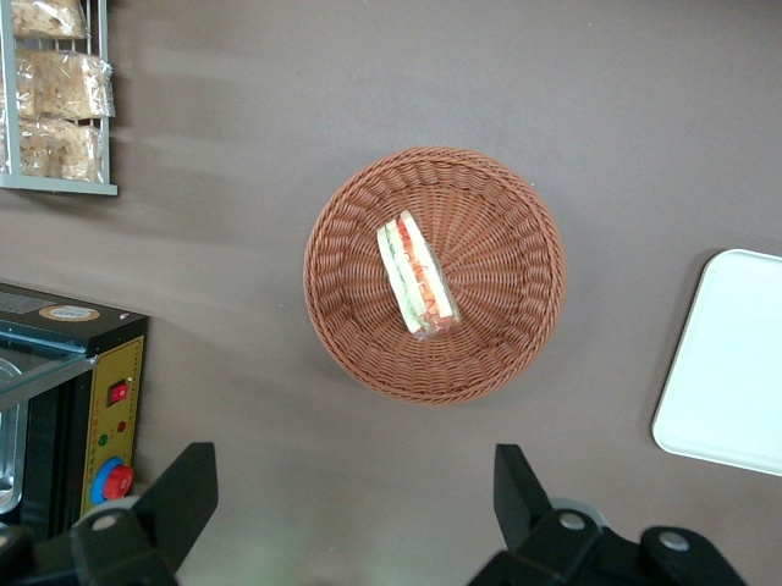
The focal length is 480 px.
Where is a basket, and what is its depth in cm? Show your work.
Location: (330, 318)
Edge pixels: (303, 275), (565, 275)
Apparent size = 565 - 303 = 262 px
Real size ~ 29.4 cm
Depth = focal length * real size / apparent size = 480 * 29.4 / 262 = 53.9 cm
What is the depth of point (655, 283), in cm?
57.2
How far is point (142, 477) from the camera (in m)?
0.671
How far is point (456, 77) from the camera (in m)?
0.546
